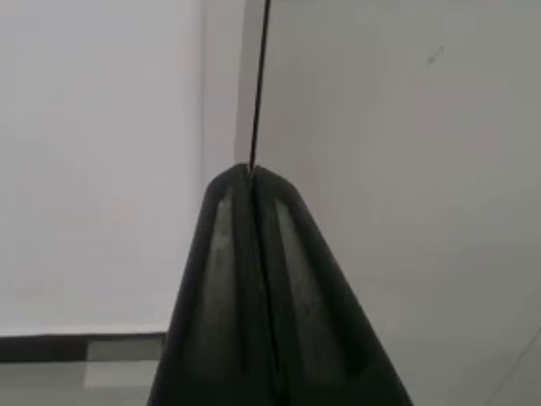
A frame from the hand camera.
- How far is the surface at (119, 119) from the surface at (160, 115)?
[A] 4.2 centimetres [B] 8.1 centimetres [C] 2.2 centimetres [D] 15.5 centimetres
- [A]
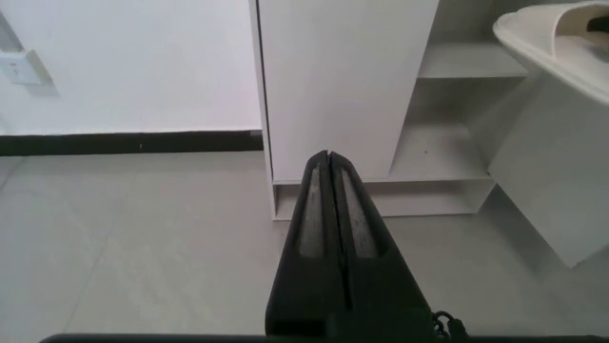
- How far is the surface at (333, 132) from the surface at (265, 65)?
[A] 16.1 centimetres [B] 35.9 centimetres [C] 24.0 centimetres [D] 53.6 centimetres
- [A]
